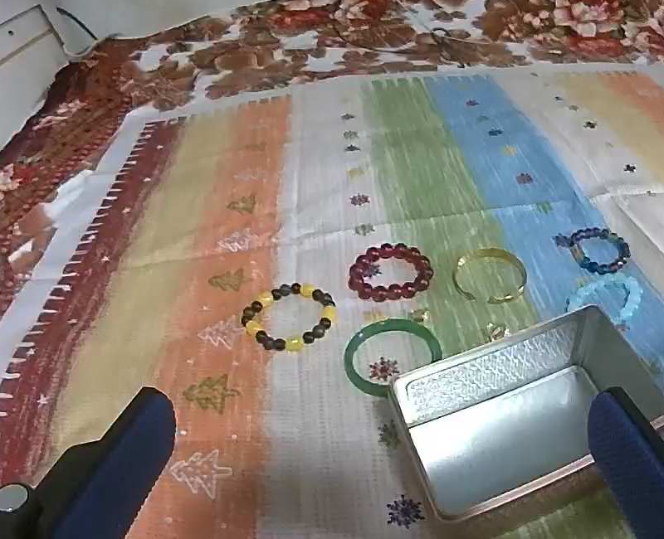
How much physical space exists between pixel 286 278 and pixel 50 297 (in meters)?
0.27

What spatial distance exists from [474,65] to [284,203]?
50.8cm

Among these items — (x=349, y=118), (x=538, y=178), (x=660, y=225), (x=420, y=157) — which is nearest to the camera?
(x=660, y=225)

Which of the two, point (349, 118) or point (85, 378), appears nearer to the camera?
point (85, 378)

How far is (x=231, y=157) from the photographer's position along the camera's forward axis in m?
0.69

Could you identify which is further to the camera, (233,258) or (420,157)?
(420,157)

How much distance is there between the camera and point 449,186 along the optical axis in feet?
1.83

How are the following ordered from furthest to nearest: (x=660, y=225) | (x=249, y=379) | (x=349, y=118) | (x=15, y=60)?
(x=15, y=60)
(x=349, y=118)
(x=660, y=225)
(x=249, y=379)

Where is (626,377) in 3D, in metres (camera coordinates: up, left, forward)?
(-0.067, -0.176, 0.266)

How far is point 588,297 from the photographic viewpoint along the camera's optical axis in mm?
399

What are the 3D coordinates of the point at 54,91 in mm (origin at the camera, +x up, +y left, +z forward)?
(418, 680, 1046)

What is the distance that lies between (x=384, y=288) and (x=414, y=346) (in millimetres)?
69

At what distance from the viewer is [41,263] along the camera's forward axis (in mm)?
558

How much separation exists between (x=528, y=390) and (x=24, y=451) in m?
0.39

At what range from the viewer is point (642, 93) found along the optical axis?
27.60 inches

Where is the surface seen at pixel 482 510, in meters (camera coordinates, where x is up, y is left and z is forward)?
(-0.119, -0.071, 0.221)

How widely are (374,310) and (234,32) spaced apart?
0.94 metres

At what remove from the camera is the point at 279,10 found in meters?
1.13

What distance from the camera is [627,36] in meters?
0.90

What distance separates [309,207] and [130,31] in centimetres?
101.5

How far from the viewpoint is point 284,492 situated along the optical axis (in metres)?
0.31

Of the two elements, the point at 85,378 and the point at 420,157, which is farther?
the point at 420,157

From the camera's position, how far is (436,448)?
314mm
